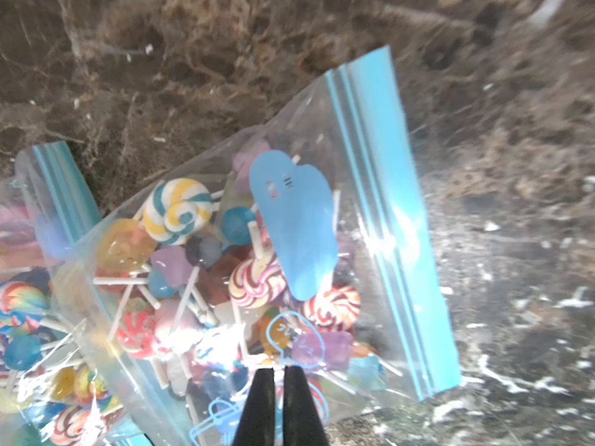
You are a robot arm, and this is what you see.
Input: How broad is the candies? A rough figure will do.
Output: A gripper closing on one of the candies needs an opening of about 3 cm.
